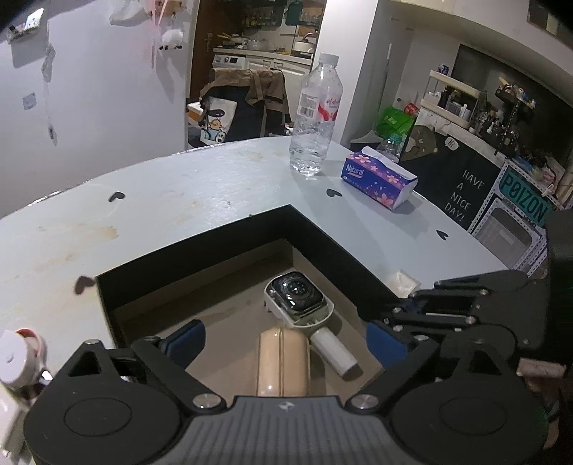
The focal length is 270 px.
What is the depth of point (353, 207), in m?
0.42
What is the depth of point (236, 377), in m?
0.20
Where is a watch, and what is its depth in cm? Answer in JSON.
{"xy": [295, 292], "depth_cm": 23.7}
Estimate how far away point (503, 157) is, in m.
0.95
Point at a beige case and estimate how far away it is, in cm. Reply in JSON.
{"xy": [283, 361], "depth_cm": 17.5}
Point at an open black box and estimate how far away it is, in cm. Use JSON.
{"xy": [201, 250], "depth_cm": 22.6}
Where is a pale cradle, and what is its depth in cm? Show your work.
Location: (315, 317)
Edge pixels: (272, 278), (320, 326)
Apparent span = √((320 − 272)² + (326 − 278)²) = 68 px
Actual span ≈ 6.1 cm
Depth = focal length × actual span / apparent span = 270 × 6.1 / 68 = 24.2 cm
